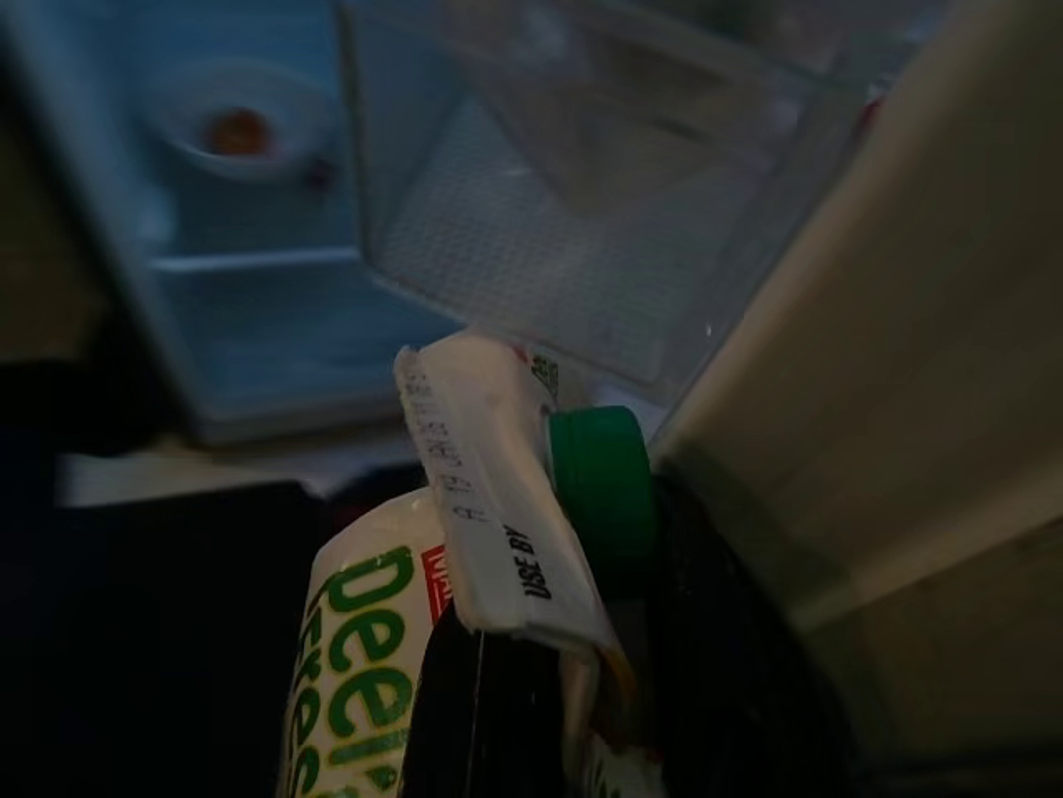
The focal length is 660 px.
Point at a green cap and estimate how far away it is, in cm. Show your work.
Location: (598, 482)
Edge pixels: (591, 408), (622, 598)
Apparent span = √((622 − 591)² + (598 − 408)²) = 193 px
Real span ≈ 2.4 cm
Depth = focal length × real span / apparent span = 660 × 2.4 / 193 = 8.2 cm
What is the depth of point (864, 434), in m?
0.071
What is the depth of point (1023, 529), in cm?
6.3
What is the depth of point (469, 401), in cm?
9.2
